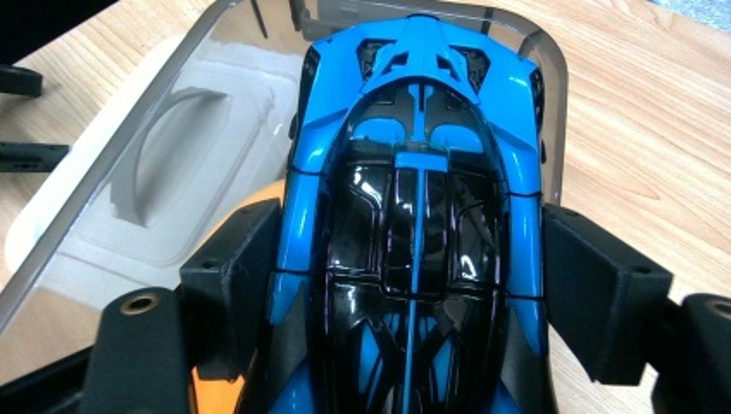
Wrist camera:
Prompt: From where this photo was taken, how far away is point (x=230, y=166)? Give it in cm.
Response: 29.1

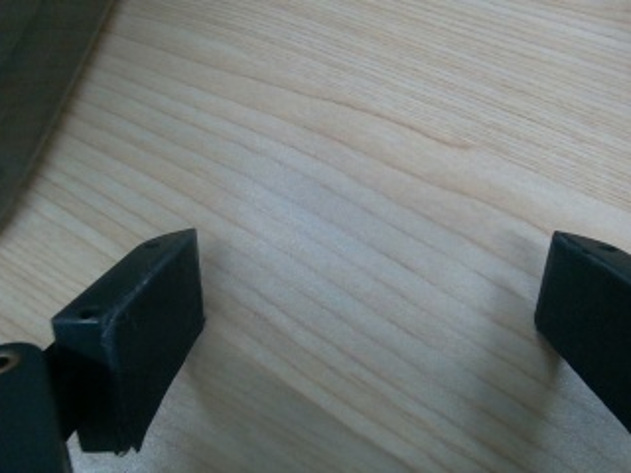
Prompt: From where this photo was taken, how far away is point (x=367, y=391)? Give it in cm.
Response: 9.4

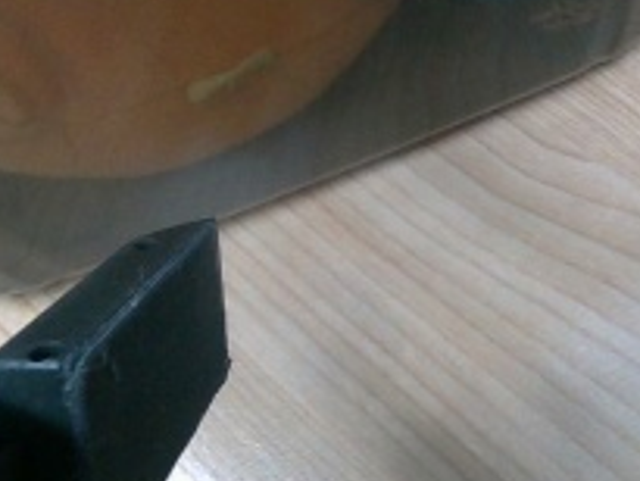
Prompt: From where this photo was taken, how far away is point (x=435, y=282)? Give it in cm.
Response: 15.1

